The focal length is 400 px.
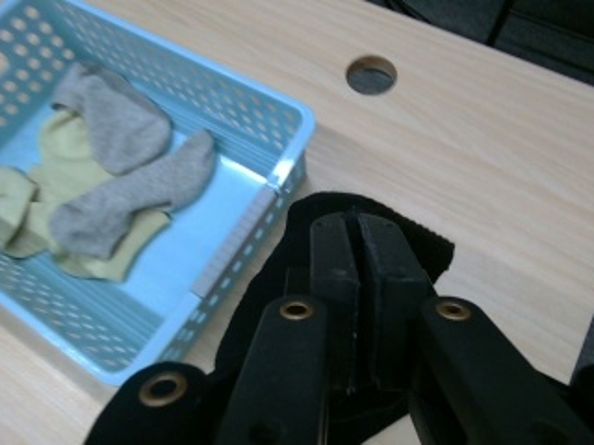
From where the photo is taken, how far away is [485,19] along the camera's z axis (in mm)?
1209

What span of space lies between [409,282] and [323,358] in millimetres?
25

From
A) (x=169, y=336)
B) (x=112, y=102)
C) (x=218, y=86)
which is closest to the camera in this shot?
(x=169, y=336)

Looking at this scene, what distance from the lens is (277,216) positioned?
33.1 centimetres

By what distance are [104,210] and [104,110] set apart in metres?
0.109

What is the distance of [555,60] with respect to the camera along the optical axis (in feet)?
3.709

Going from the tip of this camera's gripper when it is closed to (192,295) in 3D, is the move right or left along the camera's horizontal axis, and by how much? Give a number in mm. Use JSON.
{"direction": "left", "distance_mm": 75}

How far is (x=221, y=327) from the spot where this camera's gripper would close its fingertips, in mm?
225

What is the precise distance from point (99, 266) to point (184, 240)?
0.228 ft

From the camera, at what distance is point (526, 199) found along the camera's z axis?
0.325 meters

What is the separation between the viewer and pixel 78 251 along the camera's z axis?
0.329 metres

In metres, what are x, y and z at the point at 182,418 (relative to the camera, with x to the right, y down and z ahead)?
(-0.015, 0.026, 0.053)

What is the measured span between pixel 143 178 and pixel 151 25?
197 millimetres

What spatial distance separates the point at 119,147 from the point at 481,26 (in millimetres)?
1226

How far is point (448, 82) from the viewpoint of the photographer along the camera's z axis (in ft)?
1.228

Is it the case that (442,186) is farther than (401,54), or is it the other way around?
(401,54)

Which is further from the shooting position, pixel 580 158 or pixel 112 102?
pixel 112 102

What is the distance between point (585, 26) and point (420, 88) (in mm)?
1100

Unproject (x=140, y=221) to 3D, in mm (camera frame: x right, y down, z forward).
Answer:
(-129, -1, 340)

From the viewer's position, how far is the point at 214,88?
0.321 m

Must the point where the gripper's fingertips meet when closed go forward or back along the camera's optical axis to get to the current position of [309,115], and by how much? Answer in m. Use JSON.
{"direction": "forward", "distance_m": 0.163}

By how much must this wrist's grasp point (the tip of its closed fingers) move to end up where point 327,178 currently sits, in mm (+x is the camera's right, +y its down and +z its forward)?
(13, -44, 238)

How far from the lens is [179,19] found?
0.436m

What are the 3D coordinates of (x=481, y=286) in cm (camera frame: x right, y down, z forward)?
(14.3, 4.9, 30.4)

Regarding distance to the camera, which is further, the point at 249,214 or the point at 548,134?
the point at 548,134

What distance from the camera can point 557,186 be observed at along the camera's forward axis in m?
0.326

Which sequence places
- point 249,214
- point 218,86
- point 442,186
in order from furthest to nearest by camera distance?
point 442,186, point 218,86, point 249,214
